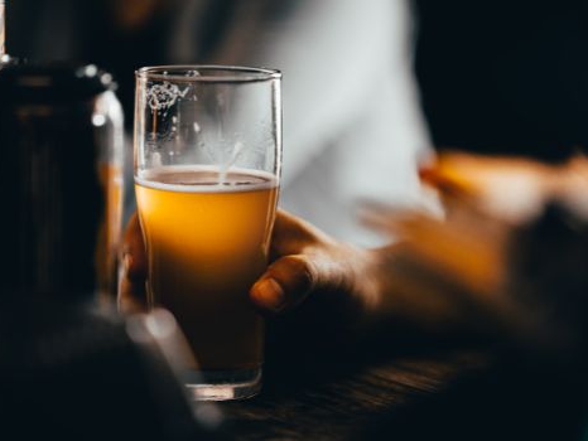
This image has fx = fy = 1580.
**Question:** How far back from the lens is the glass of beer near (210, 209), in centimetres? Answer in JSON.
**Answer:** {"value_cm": 70}

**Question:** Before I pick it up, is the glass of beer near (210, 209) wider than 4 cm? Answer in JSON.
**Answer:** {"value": true}

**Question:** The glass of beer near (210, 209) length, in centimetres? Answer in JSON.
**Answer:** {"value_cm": 15}

